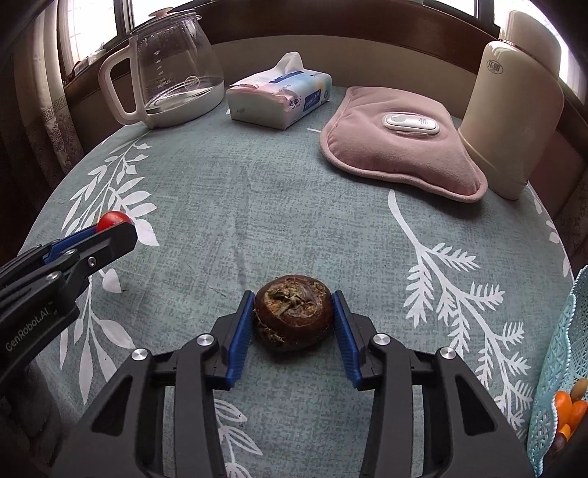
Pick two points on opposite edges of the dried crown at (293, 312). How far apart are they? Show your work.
Real span ~ 4.0 cm
Endpoints: (290, 274), (297, 352)
Apparent span = sqrt((297 - 290)**2 + (352 - 274)**2) = 78 px
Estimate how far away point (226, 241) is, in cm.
15.2
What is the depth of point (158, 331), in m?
0.12
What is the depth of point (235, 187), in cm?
18.0
